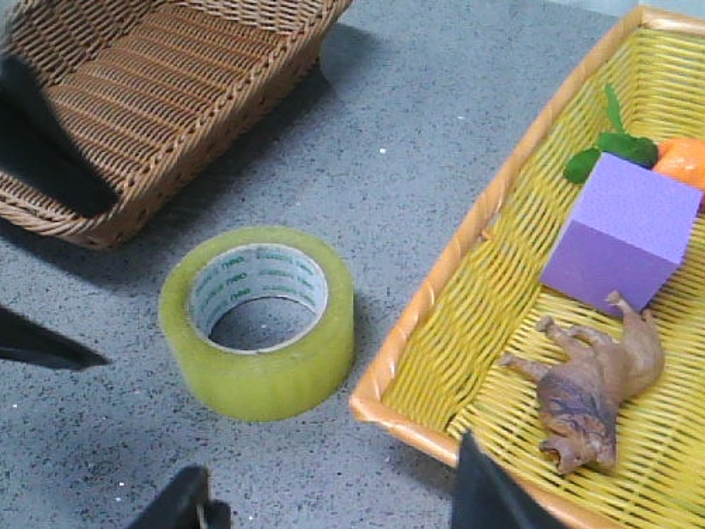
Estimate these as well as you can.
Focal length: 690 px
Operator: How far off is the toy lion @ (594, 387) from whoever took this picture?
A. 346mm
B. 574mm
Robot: A
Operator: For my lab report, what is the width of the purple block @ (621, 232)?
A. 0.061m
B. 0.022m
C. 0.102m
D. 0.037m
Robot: A
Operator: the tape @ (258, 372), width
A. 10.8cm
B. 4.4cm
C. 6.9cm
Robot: A
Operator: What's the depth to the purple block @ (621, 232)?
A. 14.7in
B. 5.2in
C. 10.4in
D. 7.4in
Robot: A
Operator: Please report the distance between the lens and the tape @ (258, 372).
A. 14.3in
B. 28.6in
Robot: A
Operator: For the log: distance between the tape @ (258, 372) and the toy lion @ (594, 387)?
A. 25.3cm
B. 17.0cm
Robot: B
